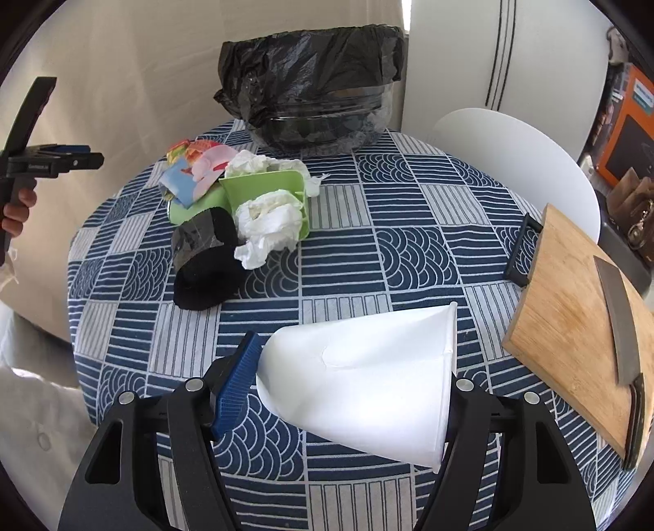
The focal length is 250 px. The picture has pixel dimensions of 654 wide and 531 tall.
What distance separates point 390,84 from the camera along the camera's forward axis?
0.255 meters

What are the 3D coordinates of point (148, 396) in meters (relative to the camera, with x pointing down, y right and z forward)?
(0.111, -0.157, 0.162)

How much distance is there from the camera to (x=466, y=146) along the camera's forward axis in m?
0.388

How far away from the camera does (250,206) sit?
0.218m

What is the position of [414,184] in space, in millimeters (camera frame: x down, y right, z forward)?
(-108, 111, 287)

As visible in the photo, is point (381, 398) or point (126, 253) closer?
point (381, 398)

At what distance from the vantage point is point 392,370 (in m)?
0.088

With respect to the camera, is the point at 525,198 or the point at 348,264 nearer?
the point at 348,264

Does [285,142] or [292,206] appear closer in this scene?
[292,206]

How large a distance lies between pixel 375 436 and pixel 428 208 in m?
0.247

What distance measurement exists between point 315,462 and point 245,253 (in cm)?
15.8

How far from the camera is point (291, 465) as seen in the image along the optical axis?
0.135 metres

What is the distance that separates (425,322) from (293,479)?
0.468 feet

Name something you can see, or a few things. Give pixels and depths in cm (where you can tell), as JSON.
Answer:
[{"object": "green tray", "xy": [266, 188], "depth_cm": 23.0}, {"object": "patterned tablecloth", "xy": [408, 254], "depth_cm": 22.8}, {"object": "wooden cutting board", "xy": [572, 326]}, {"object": "white paper cup", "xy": [368, 375], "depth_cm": 9.1}, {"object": "knife", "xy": [617, 317]}]

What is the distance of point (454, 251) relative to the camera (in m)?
0.226

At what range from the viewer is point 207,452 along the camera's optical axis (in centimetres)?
4.9

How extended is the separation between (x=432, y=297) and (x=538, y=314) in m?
0.108

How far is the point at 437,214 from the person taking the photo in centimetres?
25.7
